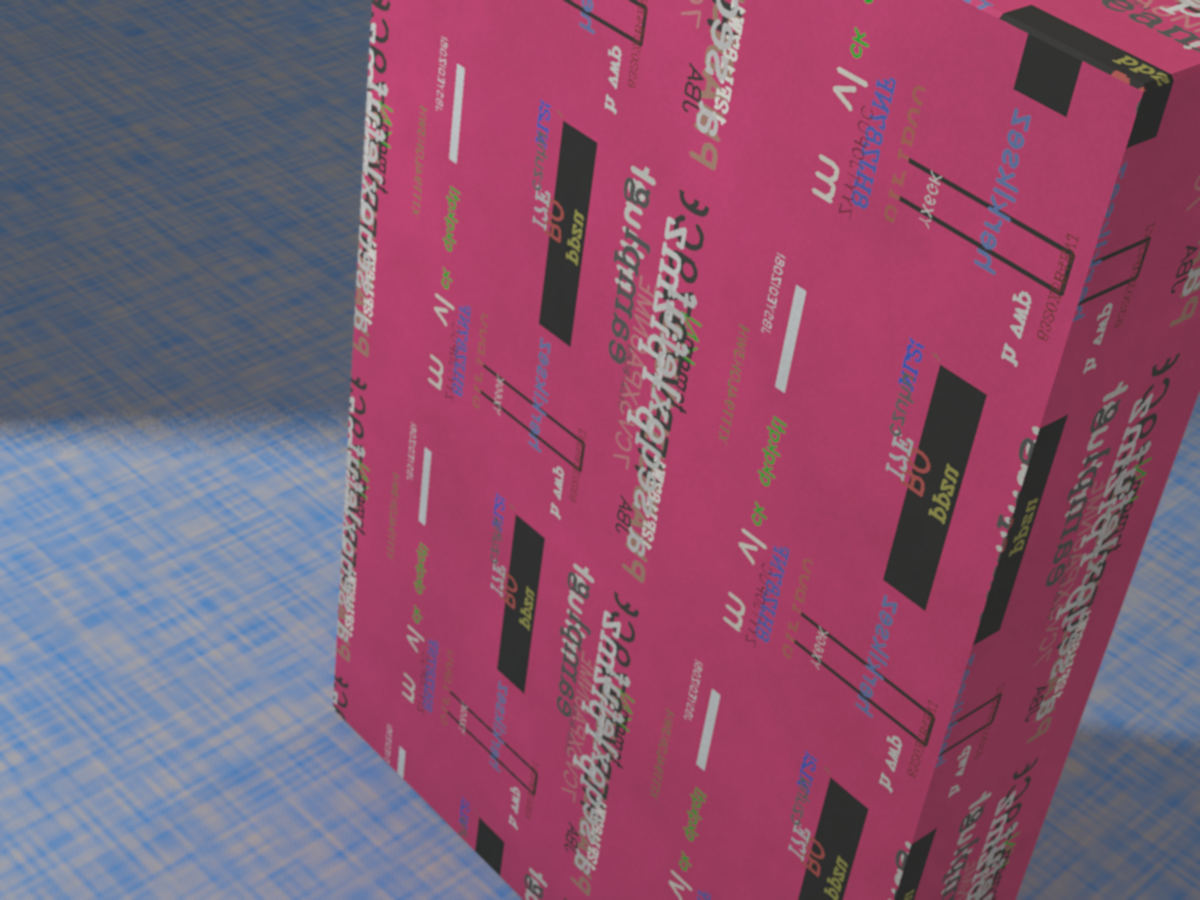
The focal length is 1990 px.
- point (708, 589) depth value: 42.2 centimeters
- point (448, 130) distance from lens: 44.0 centimeters
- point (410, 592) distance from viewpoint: 51.9 centimeters
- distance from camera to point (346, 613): 55.0 centimeters
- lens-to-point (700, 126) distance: 37.8 centimeters
